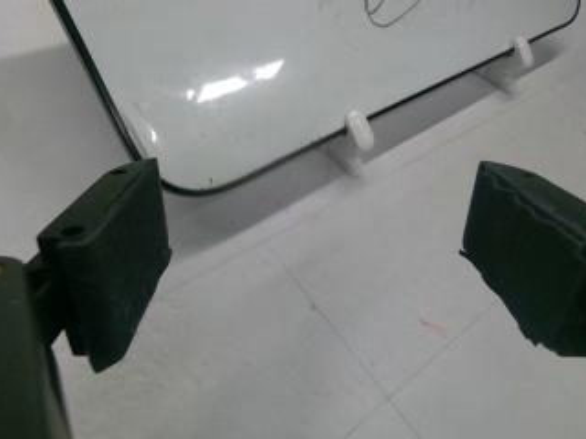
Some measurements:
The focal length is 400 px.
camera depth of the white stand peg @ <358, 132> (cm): 21.4
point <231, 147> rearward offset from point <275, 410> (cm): 2.7
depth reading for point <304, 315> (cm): 18.3
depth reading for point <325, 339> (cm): 17.8
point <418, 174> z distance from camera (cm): 24.7
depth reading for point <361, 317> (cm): 18.6
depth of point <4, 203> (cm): 19.9
